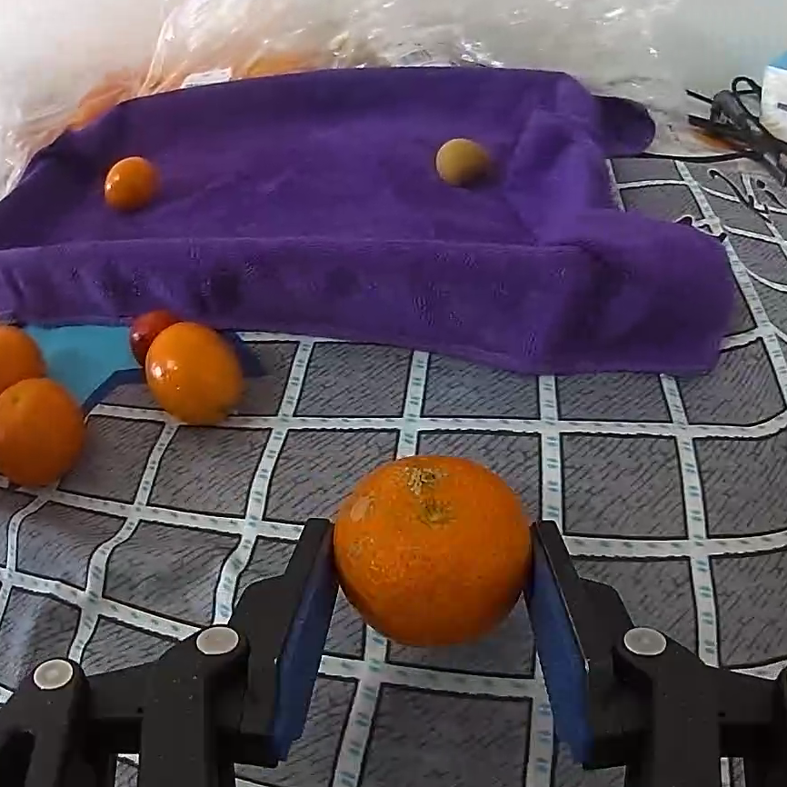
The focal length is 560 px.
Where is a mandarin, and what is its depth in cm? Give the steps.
Location: (432, 552)
Endpoints: (333, 551), (532, 551)
Size in pixels = 532 − 333 = 199 px
True size ≈ 3.8 cm
Depth = focal length × true size / size in pixels = 560 × 3.8 / 199 = 10.7 cm
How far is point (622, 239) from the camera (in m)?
0.167
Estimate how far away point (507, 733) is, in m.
0.111
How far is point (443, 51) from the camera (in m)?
0.331
